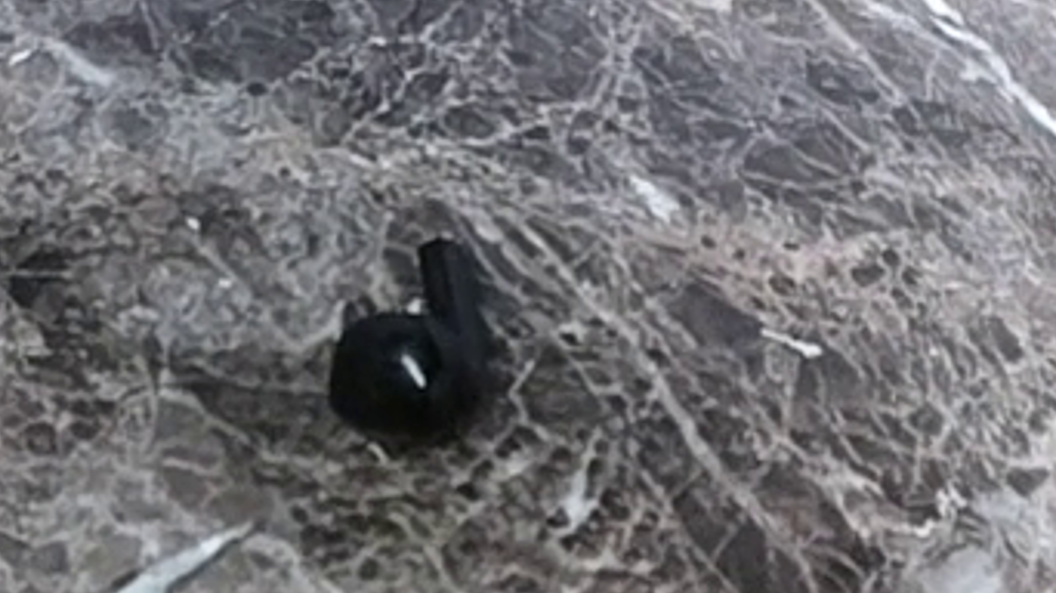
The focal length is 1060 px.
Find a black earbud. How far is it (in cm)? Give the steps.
Pixel: (406, 375)
Opposite edges: (381, 313), (480, 402)
Apparent size = √((480 - 381)² + (402 - 313)²) = 133 px
True size ≈ 1.5 cm
Depth = focal length · true size / apparent size = 1060 · 1.5 / 133 = 12.0 cm
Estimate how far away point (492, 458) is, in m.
0.125
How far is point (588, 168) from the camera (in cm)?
15.0
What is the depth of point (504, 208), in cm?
14.6
